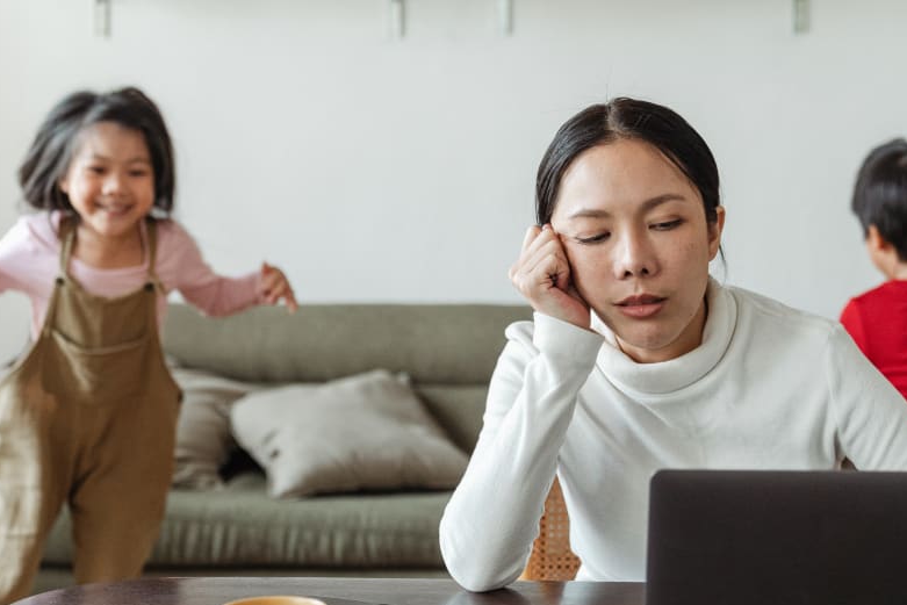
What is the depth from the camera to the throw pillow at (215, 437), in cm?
336.3
